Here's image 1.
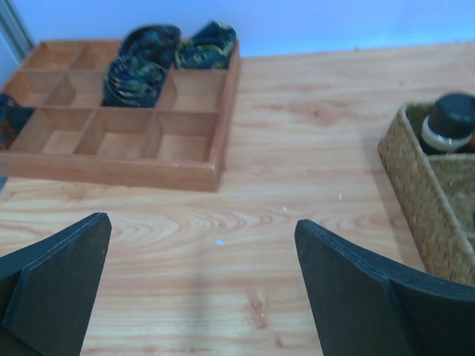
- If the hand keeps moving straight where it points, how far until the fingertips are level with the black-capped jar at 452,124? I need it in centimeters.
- 14.5 centimeters
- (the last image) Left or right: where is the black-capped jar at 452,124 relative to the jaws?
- right
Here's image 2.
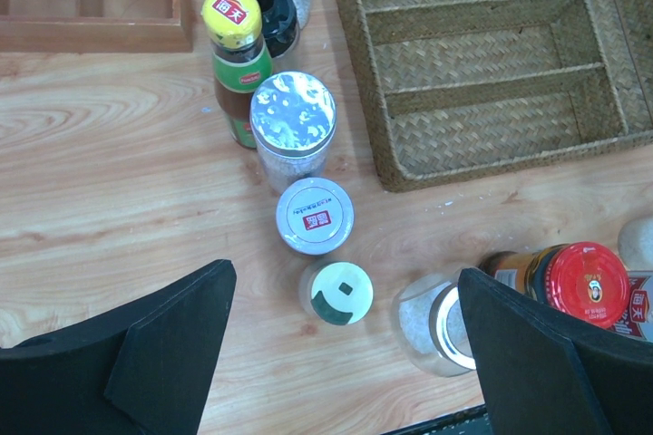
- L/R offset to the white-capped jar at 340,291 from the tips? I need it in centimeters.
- left: 0.5 centimeters
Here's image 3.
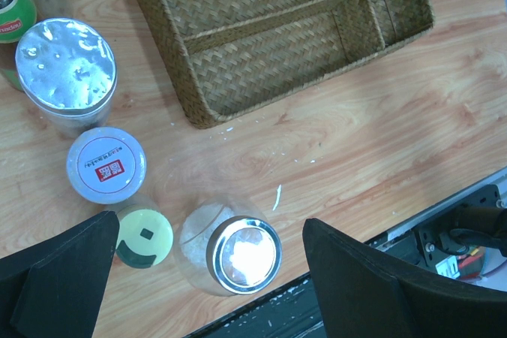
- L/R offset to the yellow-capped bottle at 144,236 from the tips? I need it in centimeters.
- left: 5.1 centimeters
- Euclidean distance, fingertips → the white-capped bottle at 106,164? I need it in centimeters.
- 13.4 centimeters
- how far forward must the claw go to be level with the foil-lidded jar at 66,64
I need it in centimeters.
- 9.2 centimeters
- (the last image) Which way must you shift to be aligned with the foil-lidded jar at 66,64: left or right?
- left
